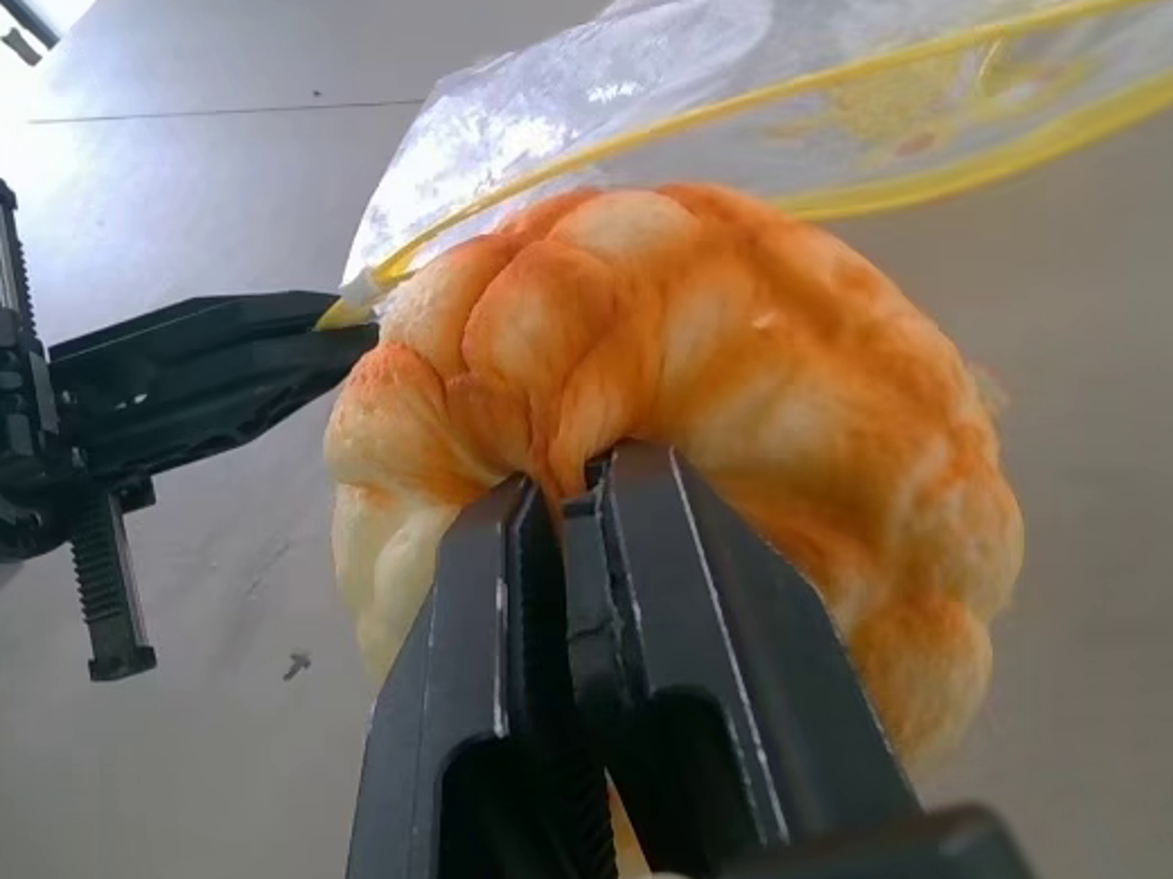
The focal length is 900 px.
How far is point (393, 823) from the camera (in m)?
0.06
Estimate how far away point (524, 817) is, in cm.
6.1
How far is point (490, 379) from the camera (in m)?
0.10
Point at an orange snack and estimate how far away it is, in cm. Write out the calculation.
Location: (731, 400)
Edges: (339, 398), (1020, 511)
Size in the image = √((1020 - 339)² + (511 - 398)²) = 690 px
True size ≈ 8.0 cm
Depth = focal length · true size / size in the image = 900 · 8.0 / 690 = 10.4 cm
